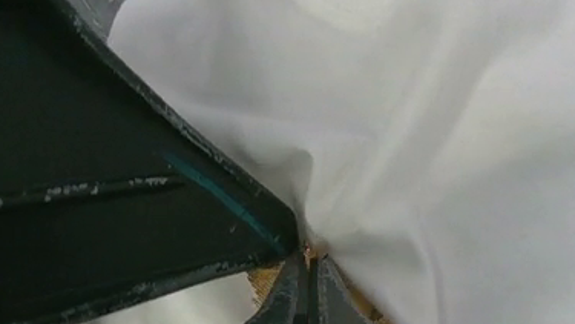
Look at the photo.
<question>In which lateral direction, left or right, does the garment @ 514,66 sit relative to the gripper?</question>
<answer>right</answer>
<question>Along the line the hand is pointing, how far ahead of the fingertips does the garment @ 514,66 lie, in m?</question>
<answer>0.037 m</answer>
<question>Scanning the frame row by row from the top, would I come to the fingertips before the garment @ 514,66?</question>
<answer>no</answer>
